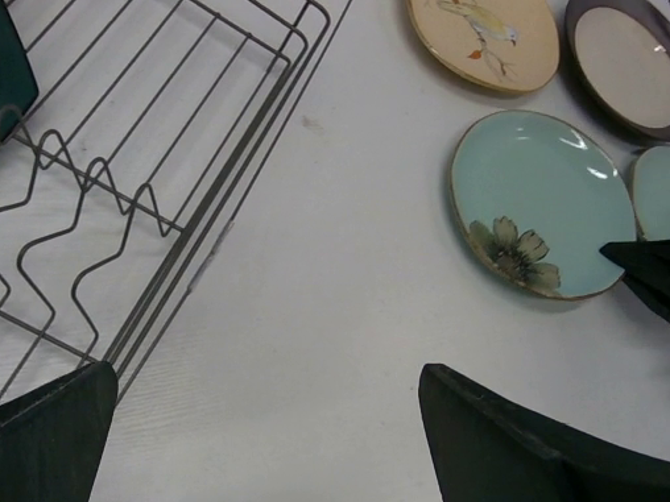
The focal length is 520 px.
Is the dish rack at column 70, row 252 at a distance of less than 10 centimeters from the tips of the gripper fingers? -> nope
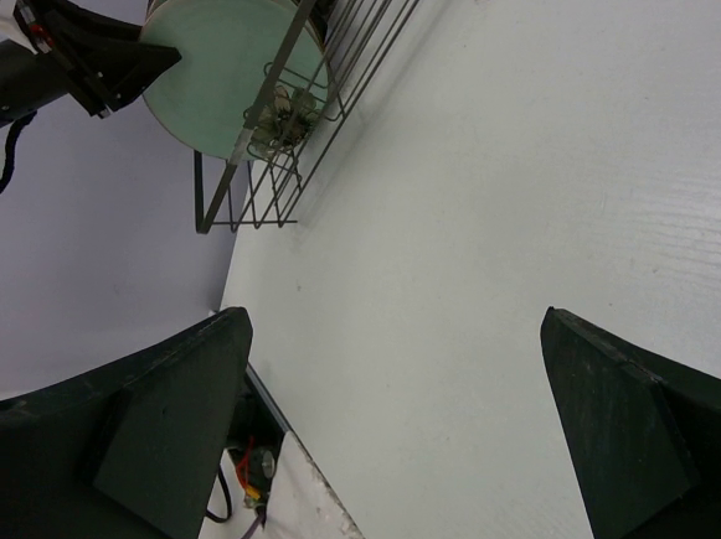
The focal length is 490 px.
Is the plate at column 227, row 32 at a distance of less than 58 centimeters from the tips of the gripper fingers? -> yep
